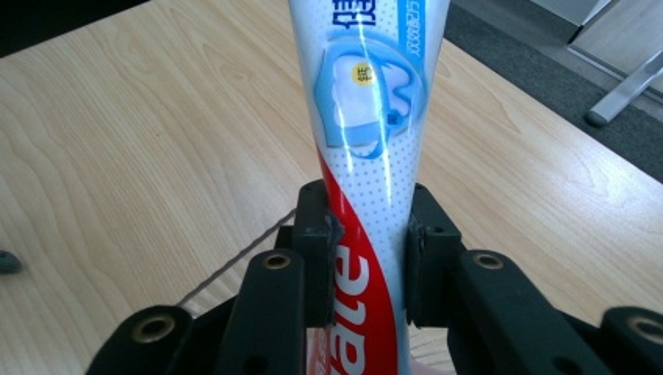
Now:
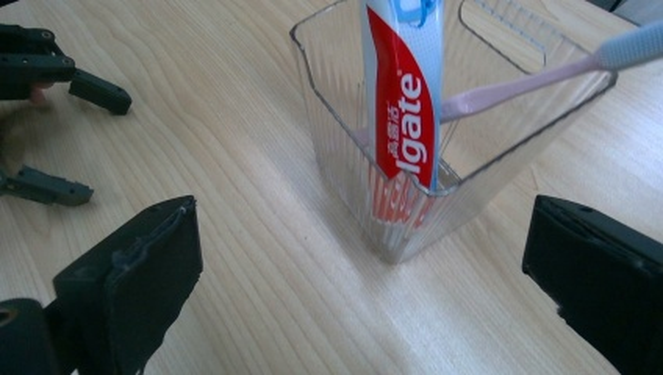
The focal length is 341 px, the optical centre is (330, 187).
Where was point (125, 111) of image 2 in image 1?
[17, 270]
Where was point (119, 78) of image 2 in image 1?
[15, 215]
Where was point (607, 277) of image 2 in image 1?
on the gripper
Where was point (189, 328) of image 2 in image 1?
out of view
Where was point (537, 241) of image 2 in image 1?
on the gripper
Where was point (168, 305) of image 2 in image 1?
on the gripper
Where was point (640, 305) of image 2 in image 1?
on the gripper
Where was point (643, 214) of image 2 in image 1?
out of view
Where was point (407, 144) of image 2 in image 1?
out of view
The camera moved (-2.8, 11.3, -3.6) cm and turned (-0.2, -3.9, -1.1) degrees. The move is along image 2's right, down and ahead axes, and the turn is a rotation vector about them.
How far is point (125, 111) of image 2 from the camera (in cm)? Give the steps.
Match in image 1: (17, 270)
Lens distortion: small
Without the rotation = (17, 270) rotated by (0.2, 3.9, 1.1) degrees = (56, 259)
Parallax in y = 259 - 111 = 148 px
Pixels from centre = 259 - 187 = 72 px
Depth = (focal length * move down - pixels from centre * move ahead) / parallax = (341 * 11.3 - 72 * (-3.6)) / 148 = (3853.3 - (-259.2)) / 148 = 4112.5 / 148 = 27.8 cm
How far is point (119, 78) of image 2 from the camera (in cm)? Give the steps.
Match in image 1: (15, 215)
Lens distortion: small
Without the rotation = (15, 215) rotated by (0.2, 3.9, 1.1) degrees = (55, 207)
Parallax in y = 207 - 78 = 129 px
Pixels from centre = 207 - 187 = 20 px
Depth = (focal length * move down - pixels from centre * move ahead) / parallax = (341 * 11.3 - 20 * (-3.6)) / 129 = (3853.3 - (-72)) / 129 = 3925.3 / 129 = 30.4 cm
